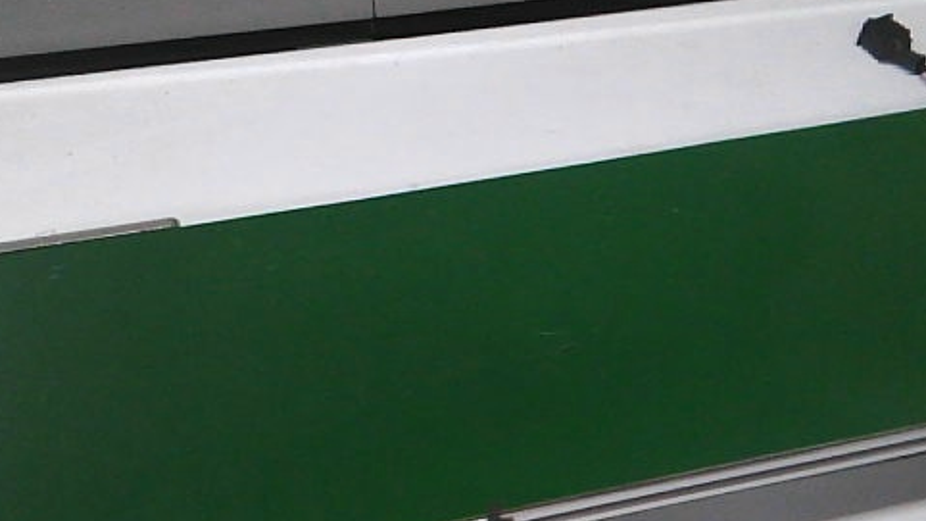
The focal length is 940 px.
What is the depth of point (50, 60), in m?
0.52
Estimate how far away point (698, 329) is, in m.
0.35
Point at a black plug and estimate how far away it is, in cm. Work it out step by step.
Position in the image: (882, 37)
Edges: (866, 20), (919, 73)
Size in the image = sqrt((919 - 866)**2 + (73 - 20)**2) = 75 px
Actual size ~ 4.3 cm
Distance = focal length * actual size / size in the image = 940 * 4.3 / 75 = 53.9 cm
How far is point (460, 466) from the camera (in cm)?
32.1
